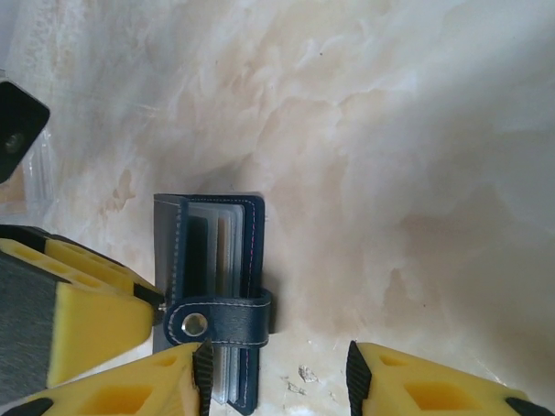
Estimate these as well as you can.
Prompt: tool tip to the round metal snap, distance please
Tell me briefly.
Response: The fingertips are 6.5 centimetres from the round metal snap.

